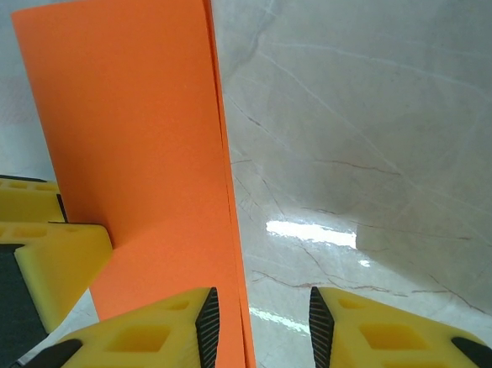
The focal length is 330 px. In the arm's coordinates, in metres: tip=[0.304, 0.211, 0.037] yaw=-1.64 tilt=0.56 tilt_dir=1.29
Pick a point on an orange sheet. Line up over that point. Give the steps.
Orange sheet: at (123, 72)
Going straight down, the gripper lands at: (305, 256)
Error right in the image ≈ -0.072 m
Error up in the image ≈ 0.061 m
Image right, in the arm's axes = (cos(yaw), sin(yaw)) = (cos(-1.64), sin(-1.64)) = (-0.069, -0.998)
Image up, in the arm's axes = (-sin(yaw), cos(yaw)) = (0.998, -0.069)
Move = error right · image right + error up · image up = -0.072 · (-0.069, -0.998) + 0.061 · (0.998, -0.069) = (0.066, 0.068) m
Goal = tip + move = (0.304, 0.211) + (0.066, 0.068) = (0.370, 0.279) m
Distance to move = √(0.066² + 0.068²) = 0.095 m
Lined up to begin with (within 0.02 m)? 0.095 ≥ 0.02, so no
